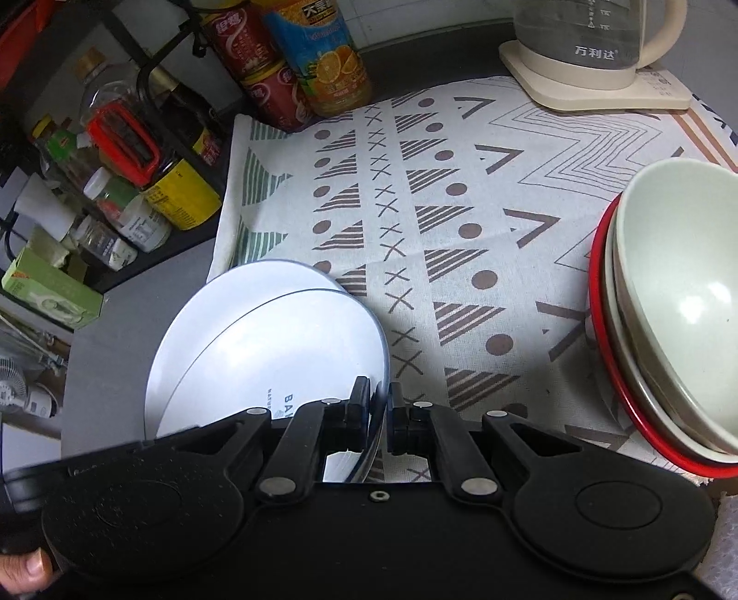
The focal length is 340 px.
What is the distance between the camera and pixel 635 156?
0.225 metres

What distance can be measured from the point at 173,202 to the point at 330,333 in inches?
9.28

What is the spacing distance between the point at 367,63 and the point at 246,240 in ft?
0.884

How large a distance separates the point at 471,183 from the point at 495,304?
110mm

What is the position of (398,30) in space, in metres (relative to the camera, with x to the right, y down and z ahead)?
(0.024, -0.350, 0.336)

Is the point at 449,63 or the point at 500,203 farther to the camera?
the point at 449,63

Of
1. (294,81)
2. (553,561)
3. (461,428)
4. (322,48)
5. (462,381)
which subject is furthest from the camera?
(294,81)

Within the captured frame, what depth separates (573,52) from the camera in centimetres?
21.5

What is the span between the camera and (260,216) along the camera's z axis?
326 mm

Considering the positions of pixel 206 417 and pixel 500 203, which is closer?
pixel 206 417

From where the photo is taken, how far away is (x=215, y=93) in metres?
0.344

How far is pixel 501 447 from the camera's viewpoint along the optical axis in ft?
0.241

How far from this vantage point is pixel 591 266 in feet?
0.432

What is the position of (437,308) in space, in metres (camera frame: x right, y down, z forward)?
(0.039, 0.003, 0.228)

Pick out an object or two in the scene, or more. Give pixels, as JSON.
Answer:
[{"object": "stacked bowls", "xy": [678, 323]}]

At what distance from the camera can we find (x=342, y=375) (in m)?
0.177

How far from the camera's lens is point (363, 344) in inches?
6.67

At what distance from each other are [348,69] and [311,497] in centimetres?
39.1
